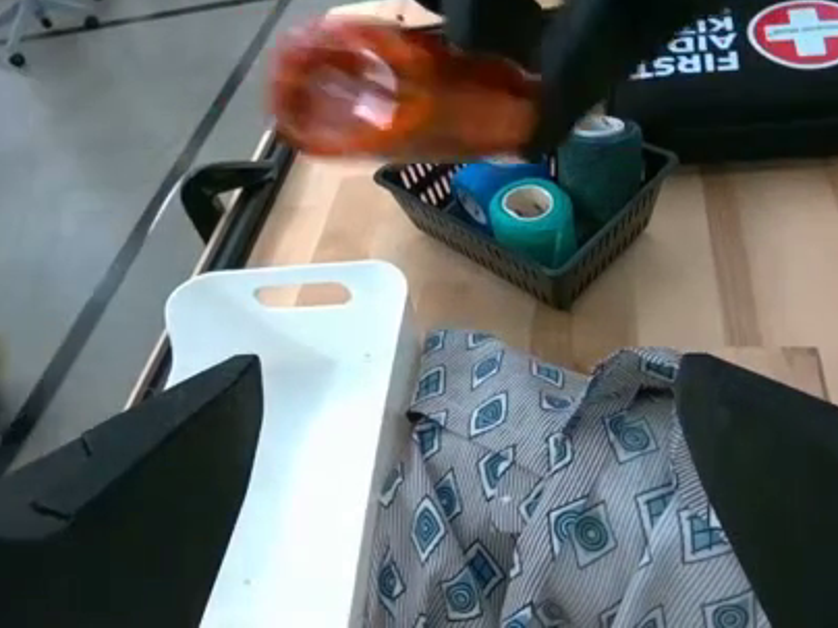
Which way is the white board at (299, 442) from the gripper, left or right?
left
Advance the TCP 10 inches along its approach direction: would it remain short of the white board at (299, 442)?
no
